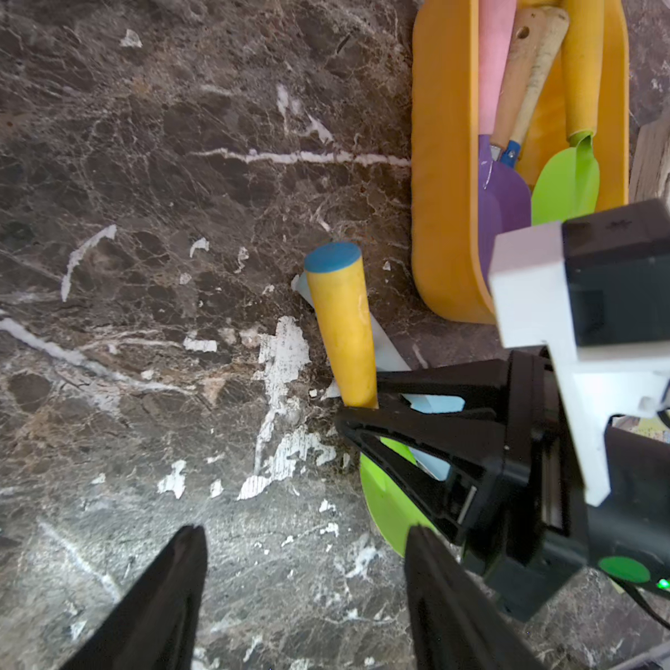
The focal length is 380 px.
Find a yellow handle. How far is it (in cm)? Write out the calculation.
Pixel: (334, 263)
Edge pixels: (330, 244), (354, 406)
Size in the image = √((354 − 330)² + (406 − 244)²) = 164 px
Actual size ≈ 7.8 cm
Distance = focal length × actual size / size in the image = 380 × 7.8 / 164 = 18.1 cm
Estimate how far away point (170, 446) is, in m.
0.201
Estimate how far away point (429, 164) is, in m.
0.244
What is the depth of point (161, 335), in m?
0.199
